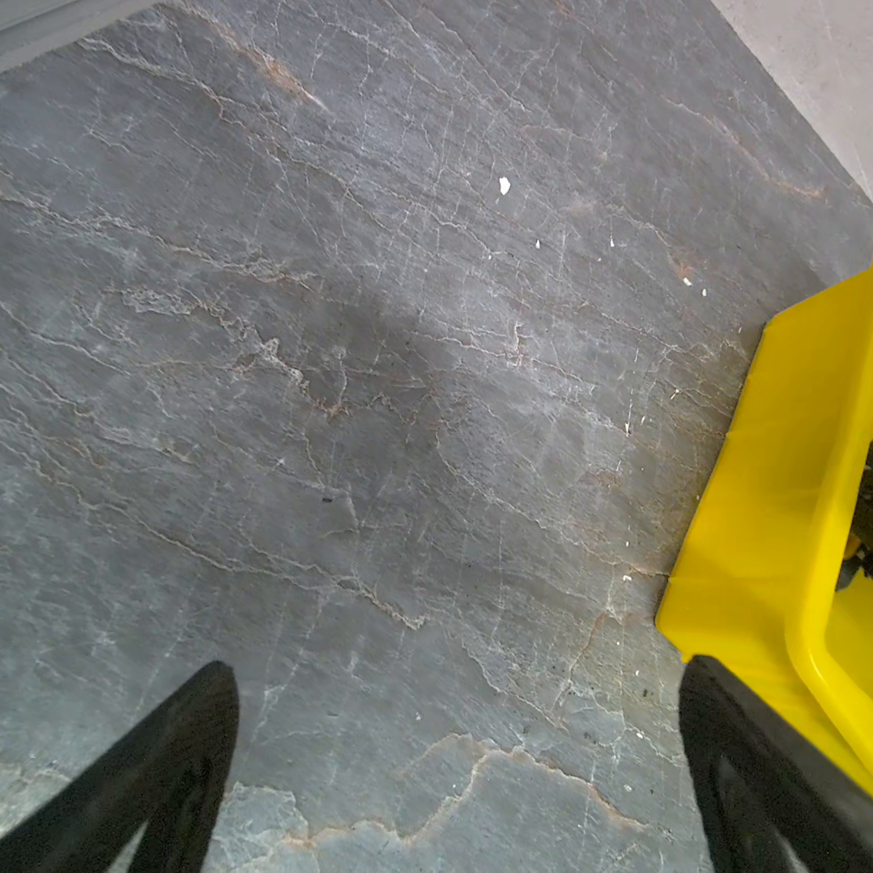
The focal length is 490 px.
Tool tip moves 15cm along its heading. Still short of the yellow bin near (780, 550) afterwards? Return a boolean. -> false
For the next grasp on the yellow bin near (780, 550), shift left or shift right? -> right
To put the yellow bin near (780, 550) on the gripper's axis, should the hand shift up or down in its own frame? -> down
